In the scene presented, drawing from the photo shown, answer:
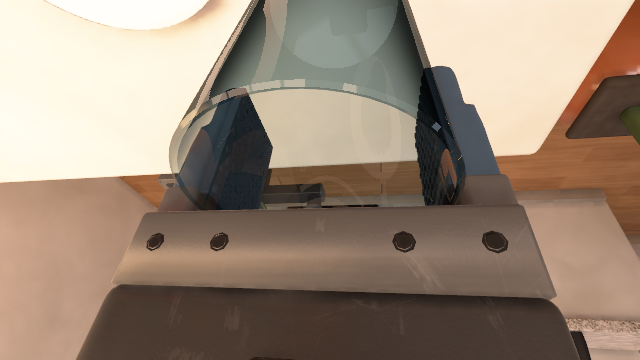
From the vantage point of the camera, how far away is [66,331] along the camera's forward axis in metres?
1.887

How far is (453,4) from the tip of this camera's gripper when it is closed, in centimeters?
23.2

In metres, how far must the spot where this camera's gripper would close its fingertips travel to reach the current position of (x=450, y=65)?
0.259

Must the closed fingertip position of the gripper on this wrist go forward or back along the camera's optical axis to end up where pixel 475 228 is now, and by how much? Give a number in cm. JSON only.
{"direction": "back", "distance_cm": 6.7}

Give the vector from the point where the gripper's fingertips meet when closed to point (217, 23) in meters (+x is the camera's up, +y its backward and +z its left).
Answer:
(0.135, -0.176, 0.115)

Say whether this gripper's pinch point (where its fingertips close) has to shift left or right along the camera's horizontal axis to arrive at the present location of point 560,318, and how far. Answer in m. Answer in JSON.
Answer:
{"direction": "right", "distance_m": 0.034}

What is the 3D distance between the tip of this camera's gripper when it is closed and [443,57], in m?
0.251

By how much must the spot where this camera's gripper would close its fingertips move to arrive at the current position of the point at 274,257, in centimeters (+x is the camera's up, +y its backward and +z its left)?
(-4.7, 6.3, 1.7)

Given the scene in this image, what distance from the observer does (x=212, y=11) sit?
0.966 ft

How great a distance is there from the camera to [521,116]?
0.374 meters

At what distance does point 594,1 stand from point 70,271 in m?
2.649

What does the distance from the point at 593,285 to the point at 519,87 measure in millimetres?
2052

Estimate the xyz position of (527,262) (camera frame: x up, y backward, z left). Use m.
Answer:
(-0.016, -0.055, -0.040)

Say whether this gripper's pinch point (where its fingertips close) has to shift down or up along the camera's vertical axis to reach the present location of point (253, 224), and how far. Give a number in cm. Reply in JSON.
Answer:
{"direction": "down", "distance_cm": 4.0}

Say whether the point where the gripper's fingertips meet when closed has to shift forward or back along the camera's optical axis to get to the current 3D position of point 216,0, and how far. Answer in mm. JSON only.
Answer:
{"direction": "forward", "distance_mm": 157}

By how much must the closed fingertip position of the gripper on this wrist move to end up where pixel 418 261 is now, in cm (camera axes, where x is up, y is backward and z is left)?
(-4.6, 6.9, -1.3)

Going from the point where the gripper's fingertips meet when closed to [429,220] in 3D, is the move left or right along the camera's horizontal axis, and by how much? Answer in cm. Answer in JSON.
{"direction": "right", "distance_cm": 1.7}

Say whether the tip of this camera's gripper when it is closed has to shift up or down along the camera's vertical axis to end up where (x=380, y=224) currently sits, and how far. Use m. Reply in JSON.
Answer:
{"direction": "down", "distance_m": 0.039}

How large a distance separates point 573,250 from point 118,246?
10.578 ft

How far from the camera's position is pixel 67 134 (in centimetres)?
47.1
